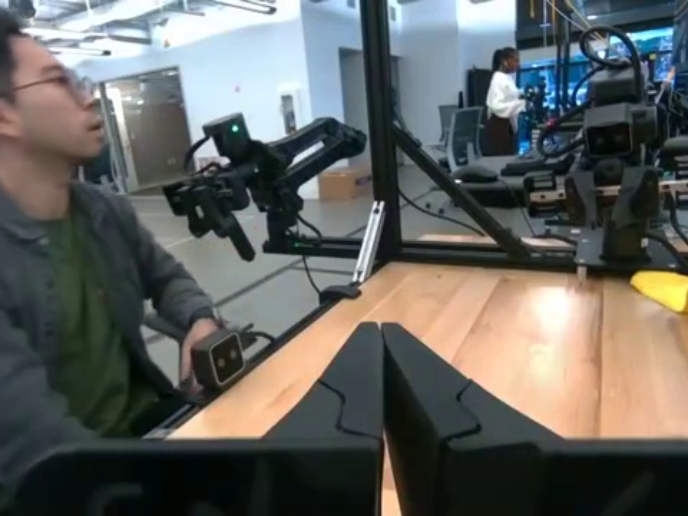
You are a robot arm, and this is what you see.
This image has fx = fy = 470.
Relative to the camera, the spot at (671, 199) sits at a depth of 0.505 m.
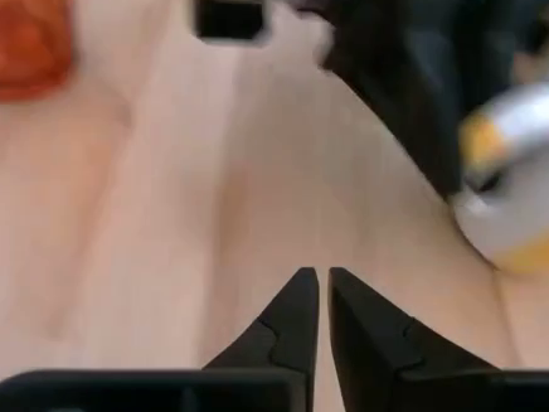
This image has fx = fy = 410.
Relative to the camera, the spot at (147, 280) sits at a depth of 0.155 m.
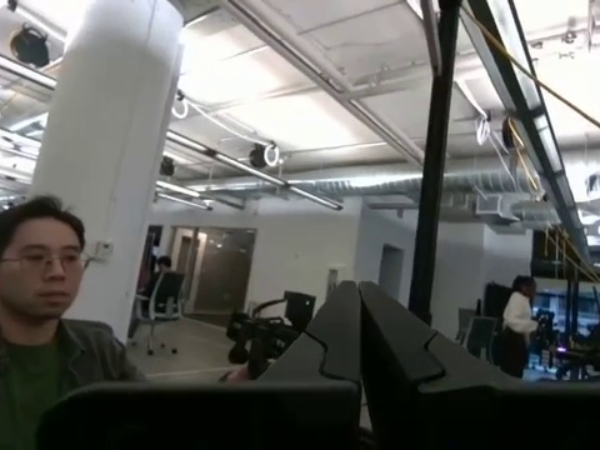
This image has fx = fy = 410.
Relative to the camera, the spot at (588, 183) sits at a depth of 3.826 m.
